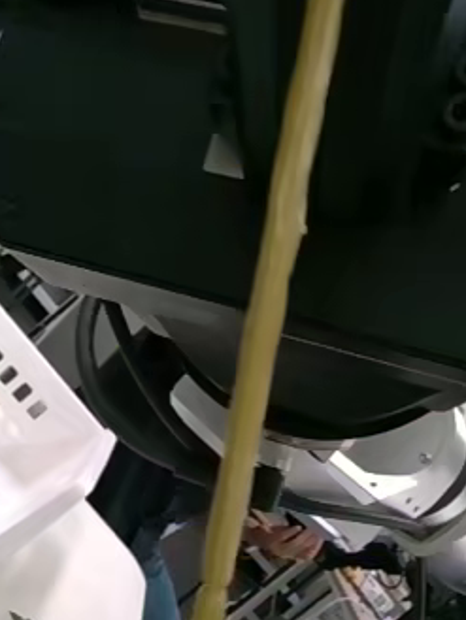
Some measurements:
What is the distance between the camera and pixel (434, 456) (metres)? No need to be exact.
In camera coordinates, pixel (434, 456) has a depth of 0.32 metres.

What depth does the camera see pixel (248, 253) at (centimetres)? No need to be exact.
Relative to the camera, pixel (248, 253) sits at a depth of 11 centimetres.

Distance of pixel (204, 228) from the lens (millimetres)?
The camera sees pixel (204, 228) at a depth of 110 millimetres.

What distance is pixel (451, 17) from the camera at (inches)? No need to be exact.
From where the picture was taken, pixel (451, 17) is about 3 inches away.

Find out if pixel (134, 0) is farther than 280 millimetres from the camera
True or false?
false

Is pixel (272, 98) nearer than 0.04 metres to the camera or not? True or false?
false

